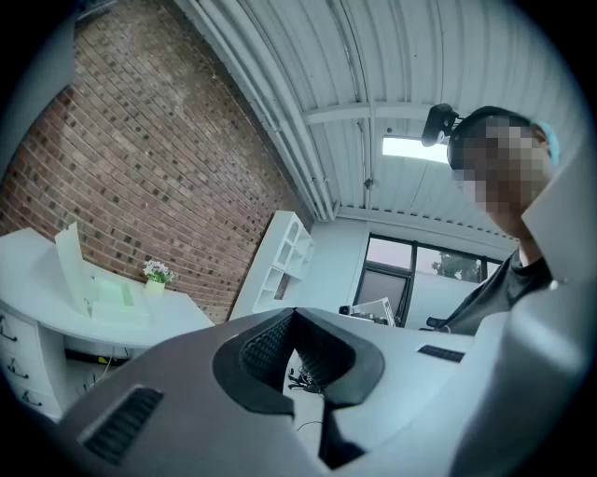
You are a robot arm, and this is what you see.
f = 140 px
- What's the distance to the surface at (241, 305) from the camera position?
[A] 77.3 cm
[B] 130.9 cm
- B
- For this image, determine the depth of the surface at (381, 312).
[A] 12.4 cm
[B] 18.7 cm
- B
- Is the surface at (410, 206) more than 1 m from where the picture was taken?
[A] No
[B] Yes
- B
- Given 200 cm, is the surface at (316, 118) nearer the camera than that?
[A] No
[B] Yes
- B
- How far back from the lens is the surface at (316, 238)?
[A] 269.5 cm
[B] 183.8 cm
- A
